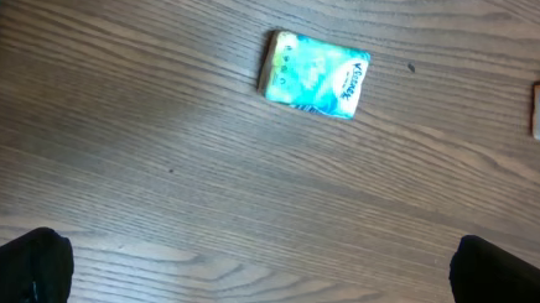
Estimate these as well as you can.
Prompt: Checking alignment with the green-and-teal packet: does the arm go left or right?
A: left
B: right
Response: B

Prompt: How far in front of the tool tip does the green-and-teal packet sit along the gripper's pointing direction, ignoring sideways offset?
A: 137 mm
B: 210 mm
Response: B

